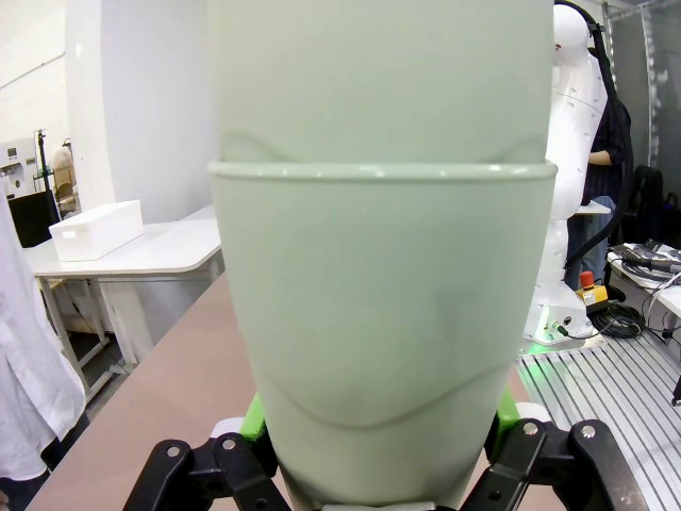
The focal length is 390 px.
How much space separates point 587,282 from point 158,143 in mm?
2230

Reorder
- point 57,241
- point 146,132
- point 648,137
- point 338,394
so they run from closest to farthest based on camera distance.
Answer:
point 338,394, point 57,241, point 146,132, point 648,137

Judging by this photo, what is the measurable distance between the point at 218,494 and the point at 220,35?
0.369 ft

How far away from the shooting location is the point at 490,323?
7.2 centimetres

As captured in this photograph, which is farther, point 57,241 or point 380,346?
point 57,241

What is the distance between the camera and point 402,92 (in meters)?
0.06

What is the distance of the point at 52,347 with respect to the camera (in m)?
0.52

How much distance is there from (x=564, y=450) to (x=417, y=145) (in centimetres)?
8.8

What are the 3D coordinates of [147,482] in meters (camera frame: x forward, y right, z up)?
(0.078, -0.049, -0.056)

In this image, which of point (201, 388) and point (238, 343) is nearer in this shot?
point (201, 388)

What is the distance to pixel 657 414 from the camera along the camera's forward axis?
0.50 m

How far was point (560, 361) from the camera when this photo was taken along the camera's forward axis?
0.72m

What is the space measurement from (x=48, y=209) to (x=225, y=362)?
1946mm

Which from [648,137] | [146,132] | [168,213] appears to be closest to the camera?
[146,132]

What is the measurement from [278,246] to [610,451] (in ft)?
0.31

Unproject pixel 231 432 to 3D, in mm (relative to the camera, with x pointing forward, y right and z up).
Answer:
(100, -32, -49)

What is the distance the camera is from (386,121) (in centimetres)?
5.8

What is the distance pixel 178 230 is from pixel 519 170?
1605 millimetres

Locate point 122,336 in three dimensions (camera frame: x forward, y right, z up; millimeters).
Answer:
(2093, -1350, -460)

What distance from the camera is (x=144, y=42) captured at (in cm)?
177.1

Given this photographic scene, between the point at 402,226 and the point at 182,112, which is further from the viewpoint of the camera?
the point at 182,112

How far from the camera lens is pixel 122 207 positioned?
1361 millimetres

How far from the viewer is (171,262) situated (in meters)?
1.11
